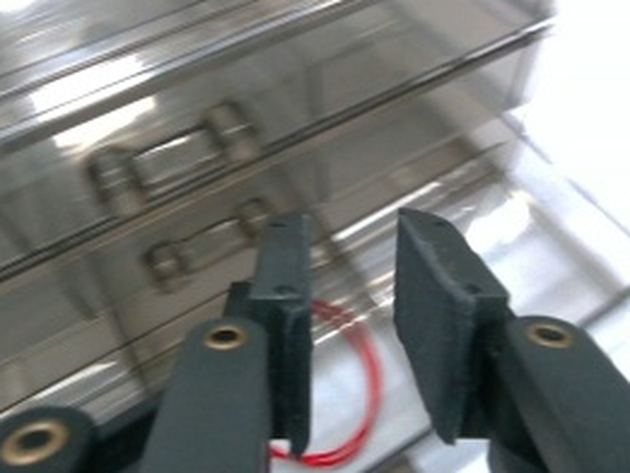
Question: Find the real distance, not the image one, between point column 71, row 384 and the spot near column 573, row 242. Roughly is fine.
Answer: 18 cm

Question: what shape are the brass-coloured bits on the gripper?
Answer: they're round, like little rings.

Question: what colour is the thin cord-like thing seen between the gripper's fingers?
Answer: it's red.

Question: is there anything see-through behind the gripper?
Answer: yes, there's a clear plastic-looking unit behind it.

